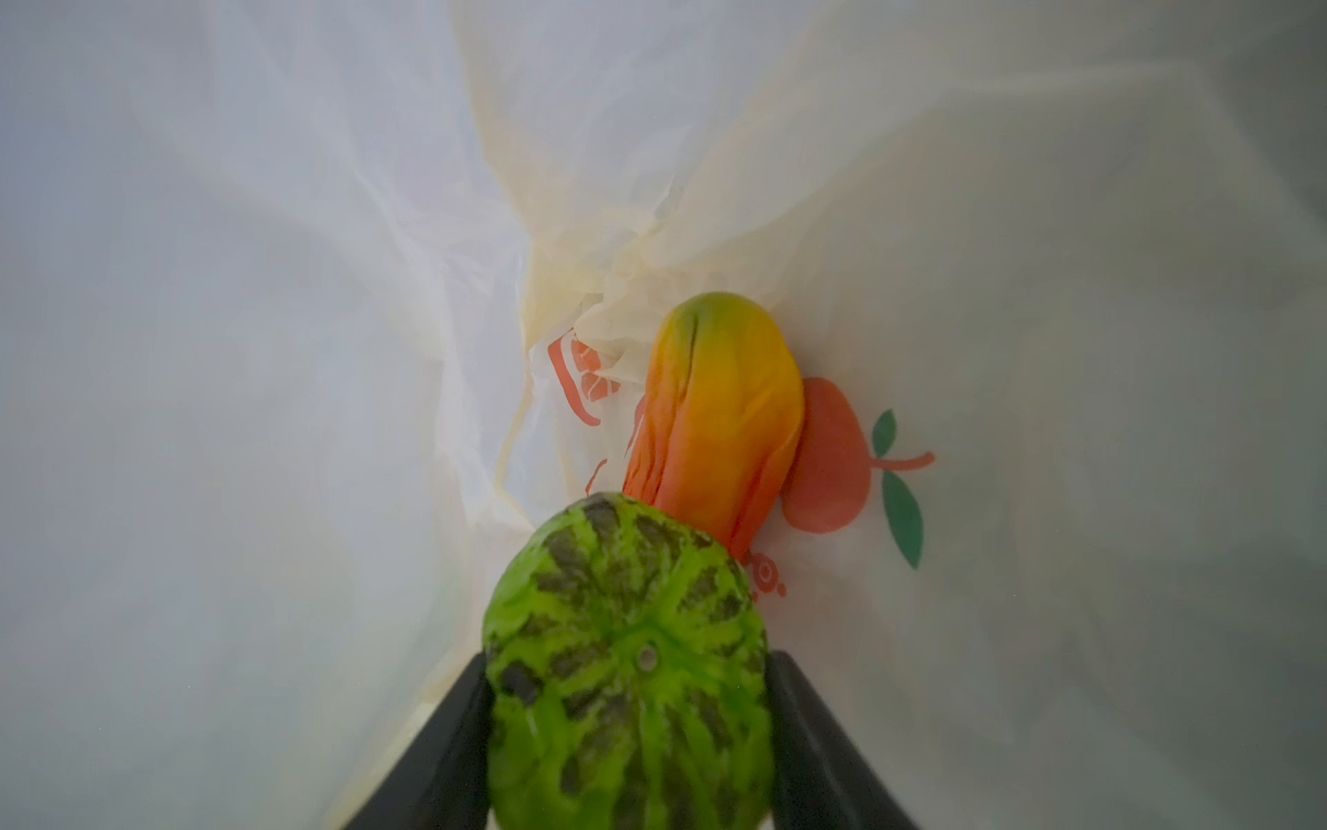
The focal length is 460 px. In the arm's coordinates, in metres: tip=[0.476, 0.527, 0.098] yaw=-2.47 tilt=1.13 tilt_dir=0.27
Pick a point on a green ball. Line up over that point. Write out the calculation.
Green ball: pixel (626, 609)
Going straight down, the gripper lands at: (866, 603)
Gap right in the image ≈ 0.010 m, ignoring height (the point only appears left of the landing spot because of the viewpoint)
Gap up in the image ≈ 0.020 m
Image right, in the arm's axes = (cos(yaw), sin(yaw)) = (cos(-2.47), sin(-2.47)) = (-0.783, -0.622)
Image up, in the arm's axes = (-sin(yaw), cos(yaw)) = (0.622, -0.783)
Move = gap right · image right + gap up · image up = 0.010 · (-0.783, -0.622) + 0.020 · (0.622, -0.783) = (0.005, -0.022) m
Target = tip + move = (0.476, 0.527) + (0.005, -0.022) = (0.481, 0.505) m
Length of the move = √(0.005² + (-0.022)²) = 0.023 m
Lined up before the move (within 0.02 m)? 0.023 ≥ 0.02, so no
